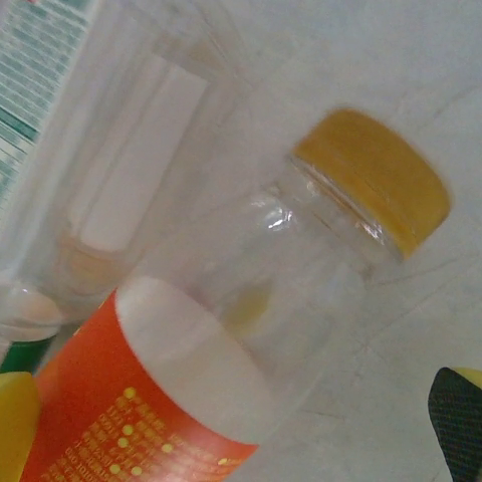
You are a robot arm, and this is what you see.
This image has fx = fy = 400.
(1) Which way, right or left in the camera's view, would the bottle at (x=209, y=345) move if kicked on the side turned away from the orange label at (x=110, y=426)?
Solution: left
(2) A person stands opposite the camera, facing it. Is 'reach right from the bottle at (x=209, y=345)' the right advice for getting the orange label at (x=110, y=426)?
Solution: yes
